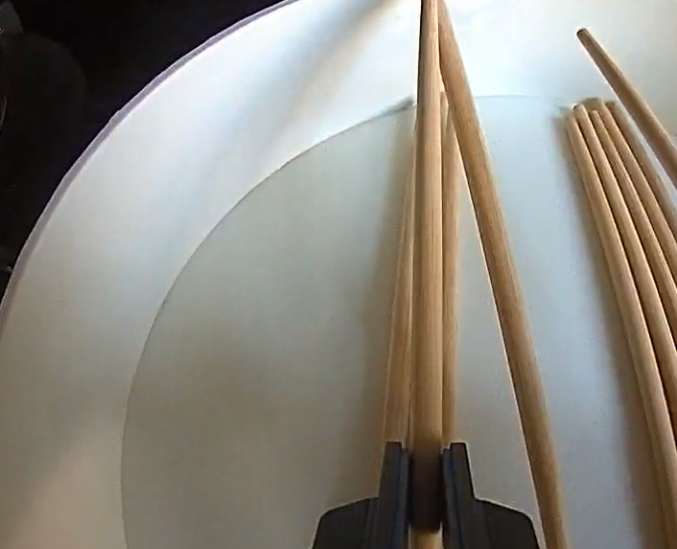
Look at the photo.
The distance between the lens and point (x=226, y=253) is 7.4 in.
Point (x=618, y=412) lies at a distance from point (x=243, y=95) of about 5.8 in.
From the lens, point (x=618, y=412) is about 6.0 in away.
